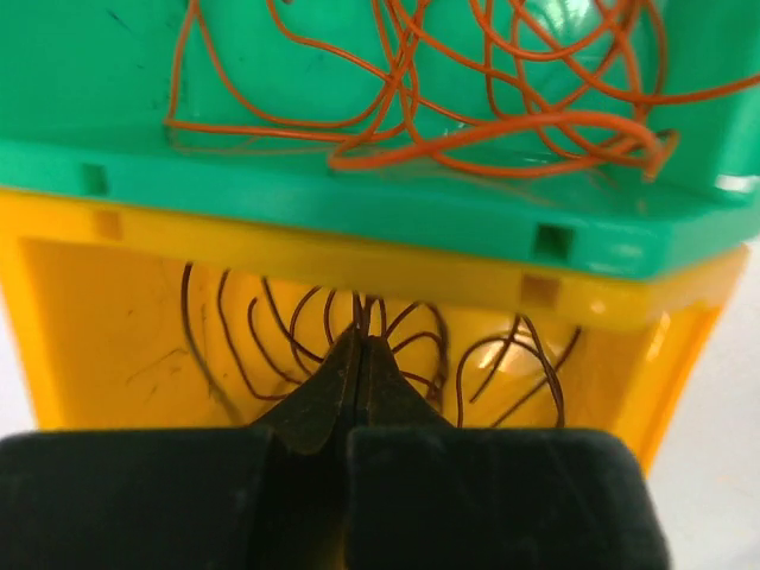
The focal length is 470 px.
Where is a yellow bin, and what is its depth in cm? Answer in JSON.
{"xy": [138, 339], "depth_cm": 14.3}
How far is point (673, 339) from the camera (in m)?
0.111
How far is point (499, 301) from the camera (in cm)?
8.1
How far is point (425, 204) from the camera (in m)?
0.078
